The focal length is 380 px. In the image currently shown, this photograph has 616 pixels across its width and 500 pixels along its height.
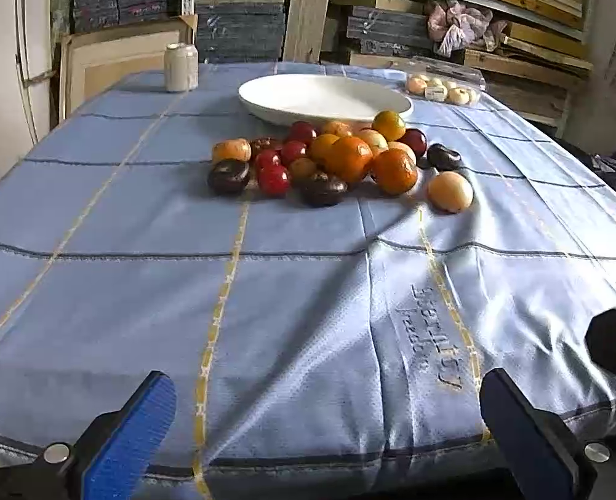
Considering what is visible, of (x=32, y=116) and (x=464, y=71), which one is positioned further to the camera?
(x=32, y=116)

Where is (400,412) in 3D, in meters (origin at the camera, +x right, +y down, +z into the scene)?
(0.046, 0.082, 0.175)

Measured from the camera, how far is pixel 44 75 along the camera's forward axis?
125.4 centimetres

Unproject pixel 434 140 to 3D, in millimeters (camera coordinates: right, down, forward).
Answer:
(178, -158, 505)

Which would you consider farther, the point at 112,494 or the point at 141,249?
the point at 141,249

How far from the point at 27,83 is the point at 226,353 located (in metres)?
1.696

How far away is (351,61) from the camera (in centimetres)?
148.6

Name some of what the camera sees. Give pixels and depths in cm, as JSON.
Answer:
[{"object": "blue tablecloth", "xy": [303, 315], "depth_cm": 22.8}]

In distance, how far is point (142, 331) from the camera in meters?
0.208

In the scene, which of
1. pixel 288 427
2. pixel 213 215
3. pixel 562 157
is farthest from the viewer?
pixel 562 157

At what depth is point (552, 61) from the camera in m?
1.345

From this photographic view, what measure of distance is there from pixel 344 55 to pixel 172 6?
0.812 meters

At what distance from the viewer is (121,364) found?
186 mm

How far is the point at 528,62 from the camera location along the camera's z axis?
1.355m

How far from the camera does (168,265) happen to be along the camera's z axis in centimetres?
26.0

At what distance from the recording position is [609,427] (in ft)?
0.581

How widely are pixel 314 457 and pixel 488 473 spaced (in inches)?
4.19

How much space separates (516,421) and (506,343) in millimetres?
147
